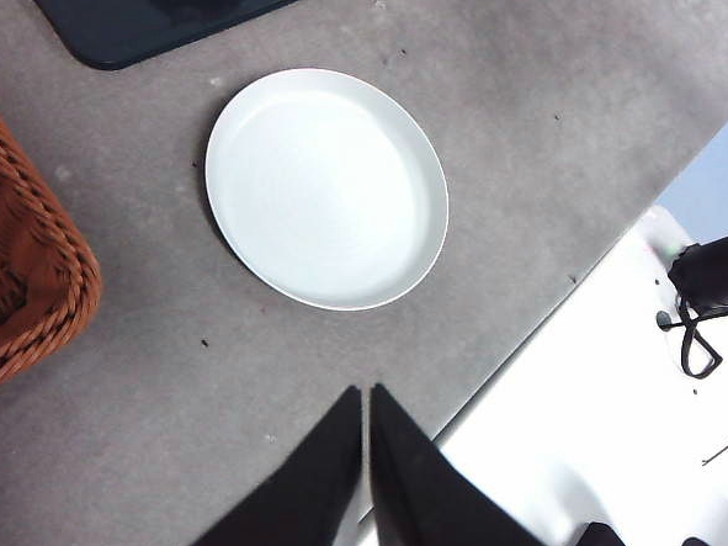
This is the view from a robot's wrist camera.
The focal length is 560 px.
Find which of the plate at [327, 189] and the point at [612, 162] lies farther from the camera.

The point at [612, 162].

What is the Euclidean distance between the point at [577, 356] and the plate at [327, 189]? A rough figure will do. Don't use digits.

Two hundred fifty-five millimetres.

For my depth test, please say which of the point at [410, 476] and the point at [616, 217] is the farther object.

The point at [616, 217].

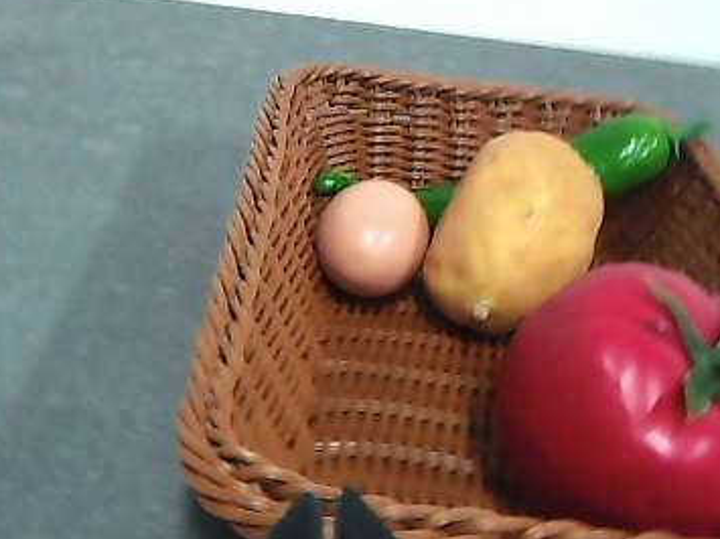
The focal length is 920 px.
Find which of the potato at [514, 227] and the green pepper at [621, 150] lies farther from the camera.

The green pepper.

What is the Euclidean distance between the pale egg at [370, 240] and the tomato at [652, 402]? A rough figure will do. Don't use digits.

One hundred thirty-five millimetres.

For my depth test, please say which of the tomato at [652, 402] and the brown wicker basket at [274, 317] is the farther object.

The brown wicker basket.

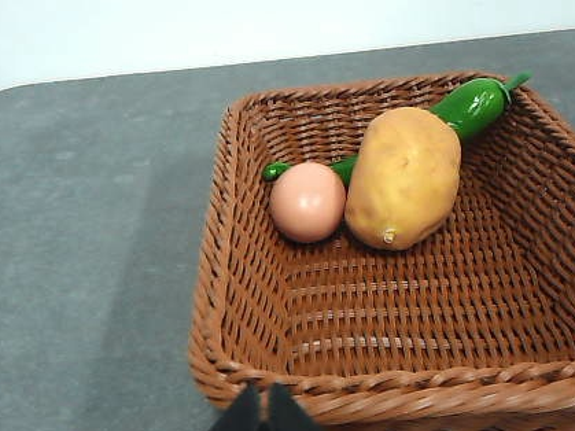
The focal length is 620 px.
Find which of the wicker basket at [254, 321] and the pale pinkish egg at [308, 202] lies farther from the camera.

The pale pinkish egg.

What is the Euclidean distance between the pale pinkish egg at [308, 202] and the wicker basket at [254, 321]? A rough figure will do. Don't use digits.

Ninety-two millimetres.

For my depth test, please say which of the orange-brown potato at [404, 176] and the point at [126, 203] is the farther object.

The point at [126, 203].

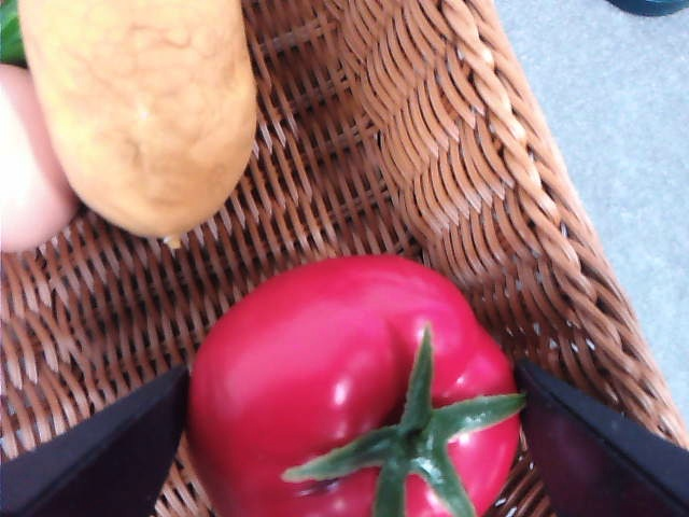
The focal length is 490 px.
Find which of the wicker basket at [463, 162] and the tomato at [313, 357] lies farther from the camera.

The wicker basket.

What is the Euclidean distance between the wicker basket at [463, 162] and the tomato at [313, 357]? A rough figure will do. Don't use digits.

Seventy-four millimetres.

